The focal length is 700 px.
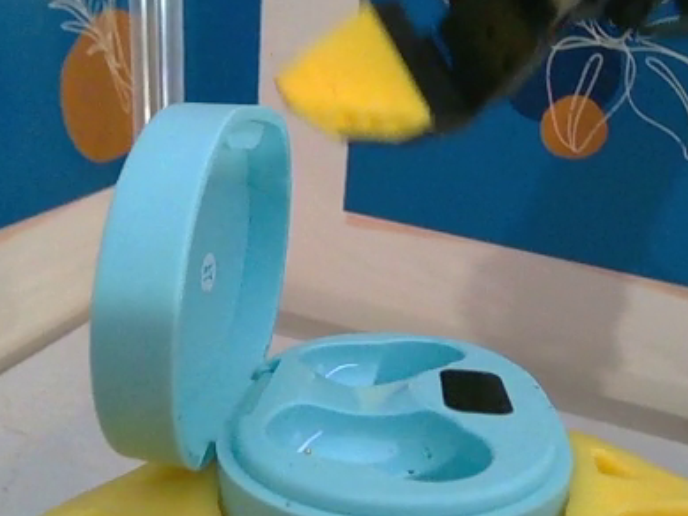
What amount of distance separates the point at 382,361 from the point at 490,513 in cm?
3.9

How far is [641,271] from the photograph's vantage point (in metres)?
0.660

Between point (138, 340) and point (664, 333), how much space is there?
0.698 metres

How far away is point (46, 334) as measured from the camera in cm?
75.2

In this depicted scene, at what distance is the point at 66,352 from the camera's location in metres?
0.716

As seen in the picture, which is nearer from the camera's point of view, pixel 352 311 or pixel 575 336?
pixel 575 336

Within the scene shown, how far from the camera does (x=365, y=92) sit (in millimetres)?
274

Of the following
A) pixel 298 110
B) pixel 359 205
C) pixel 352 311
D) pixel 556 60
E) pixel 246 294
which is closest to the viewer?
pixel 246 294

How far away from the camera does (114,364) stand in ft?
0.218

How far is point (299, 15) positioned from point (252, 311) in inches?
26.14

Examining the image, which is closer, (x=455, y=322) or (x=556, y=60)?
(x=556, y=60)

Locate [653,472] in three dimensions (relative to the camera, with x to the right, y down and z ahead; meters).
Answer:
(0.035, 0.024, 0.077)

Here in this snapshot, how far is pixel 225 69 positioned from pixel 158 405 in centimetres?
74.9

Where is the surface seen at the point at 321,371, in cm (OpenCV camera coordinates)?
(-0.3, 1.6, 10.0)

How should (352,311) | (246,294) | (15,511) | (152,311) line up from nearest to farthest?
(152,311) → (246,294) → (15,511) → (352,311)

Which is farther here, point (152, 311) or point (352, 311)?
point (352, 311)

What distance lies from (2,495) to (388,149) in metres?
0.457

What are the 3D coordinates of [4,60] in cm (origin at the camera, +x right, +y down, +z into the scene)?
(-30.2, -17.6, 62.6)

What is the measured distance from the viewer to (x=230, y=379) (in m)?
0.094

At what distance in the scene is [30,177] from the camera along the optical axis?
2.247ft

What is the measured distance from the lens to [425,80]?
28.5 cm

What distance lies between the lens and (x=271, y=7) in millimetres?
725

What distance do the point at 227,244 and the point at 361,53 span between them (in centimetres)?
20.1
